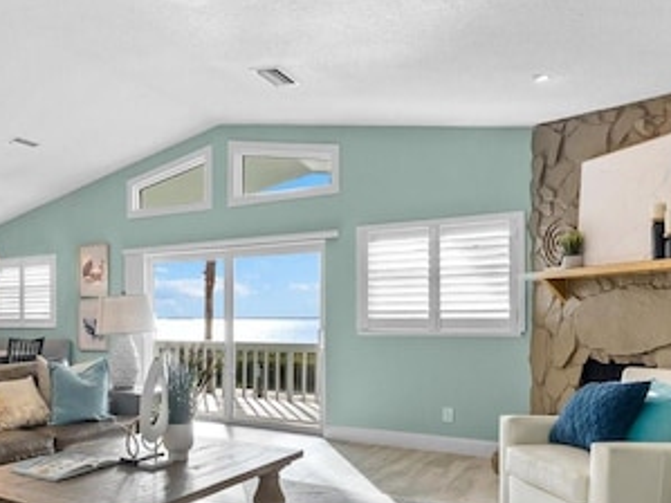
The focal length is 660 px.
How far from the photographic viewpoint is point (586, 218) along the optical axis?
17.2 feet

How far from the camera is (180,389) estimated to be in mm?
2950

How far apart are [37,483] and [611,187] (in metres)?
4.27

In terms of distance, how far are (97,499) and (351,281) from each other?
13.6ft

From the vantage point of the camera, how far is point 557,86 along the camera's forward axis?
475cm

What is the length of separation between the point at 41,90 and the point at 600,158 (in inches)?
165

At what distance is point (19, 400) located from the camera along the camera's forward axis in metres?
3.92

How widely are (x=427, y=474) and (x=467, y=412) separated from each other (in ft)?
3.19

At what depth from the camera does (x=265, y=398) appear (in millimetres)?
6897

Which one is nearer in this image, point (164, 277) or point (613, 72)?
point (613, 72)

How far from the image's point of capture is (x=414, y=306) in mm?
5973

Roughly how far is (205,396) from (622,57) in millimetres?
4879

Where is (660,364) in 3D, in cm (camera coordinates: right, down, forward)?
(210, 79, 497)

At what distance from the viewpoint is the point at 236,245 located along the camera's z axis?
6.75m

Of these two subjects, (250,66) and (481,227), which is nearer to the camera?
(250,66)

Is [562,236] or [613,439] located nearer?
[613,439]

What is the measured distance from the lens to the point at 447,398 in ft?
18.9

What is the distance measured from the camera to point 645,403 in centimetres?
351

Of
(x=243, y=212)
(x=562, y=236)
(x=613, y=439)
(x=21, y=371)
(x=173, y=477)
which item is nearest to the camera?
(x=173, y=477)

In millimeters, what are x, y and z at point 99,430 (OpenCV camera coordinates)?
(-1525, 1157, 4024)

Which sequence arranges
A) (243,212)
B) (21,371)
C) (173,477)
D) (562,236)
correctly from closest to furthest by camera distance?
(173,477) → (21,371) → (562,236) → (243,212)

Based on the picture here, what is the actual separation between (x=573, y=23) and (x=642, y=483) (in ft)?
7.27

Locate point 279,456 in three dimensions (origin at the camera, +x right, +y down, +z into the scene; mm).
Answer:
(-278, 1009, 3192)
